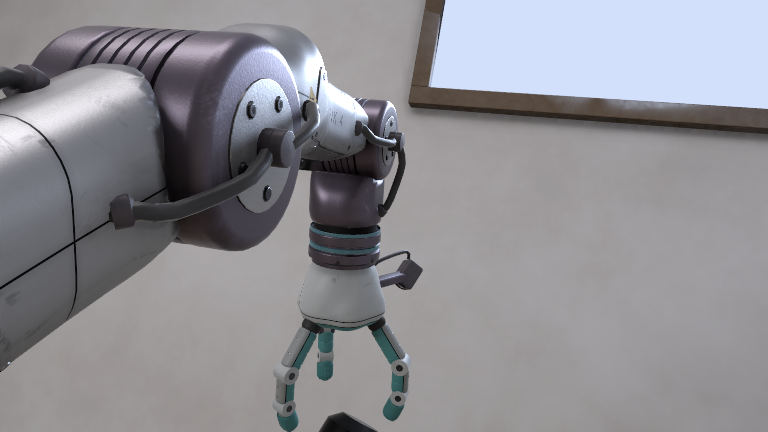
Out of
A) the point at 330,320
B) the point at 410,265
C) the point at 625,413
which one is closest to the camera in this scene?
the point at 330,320

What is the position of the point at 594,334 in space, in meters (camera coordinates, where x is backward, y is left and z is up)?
(-1.099, -0.404, -0.227)

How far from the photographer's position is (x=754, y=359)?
1027 millimetres

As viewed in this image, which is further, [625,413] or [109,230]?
[625,413]

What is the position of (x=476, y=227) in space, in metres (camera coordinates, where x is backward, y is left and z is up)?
(-1.197, -0.193, -0.024)

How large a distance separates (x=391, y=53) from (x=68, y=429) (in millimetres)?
1148

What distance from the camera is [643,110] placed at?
113.4 centimetres

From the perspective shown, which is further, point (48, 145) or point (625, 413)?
point (625, 413)

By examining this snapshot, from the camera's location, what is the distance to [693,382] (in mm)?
1043

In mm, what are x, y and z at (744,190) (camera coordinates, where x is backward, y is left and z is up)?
(-1088, -684, 48)

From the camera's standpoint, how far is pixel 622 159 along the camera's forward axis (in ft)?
3.786

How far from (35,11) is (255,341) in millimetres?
1168

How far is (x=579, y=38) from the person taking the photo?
3.999ft

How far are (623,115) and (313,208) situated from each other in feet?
2.934

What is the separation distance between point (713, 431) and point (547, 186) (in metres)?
0.534

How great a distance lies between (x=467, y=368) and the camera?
3.748 ft

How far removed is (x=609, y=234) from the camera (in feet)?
3.708

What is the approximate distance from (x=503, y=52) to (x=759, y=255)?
2.101 feet

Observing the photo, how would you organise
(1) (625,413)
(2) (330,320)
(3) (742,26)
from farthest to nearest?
(3) (742,26), (1) (625,413), (2) (330,320)

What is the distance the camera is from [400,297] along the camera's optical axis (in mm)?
1205

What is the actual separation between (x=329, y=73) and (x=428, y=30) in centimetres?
25.2

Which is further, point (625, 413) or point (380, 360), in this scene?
point (380, 360)

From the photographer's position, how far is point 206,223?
0.206m
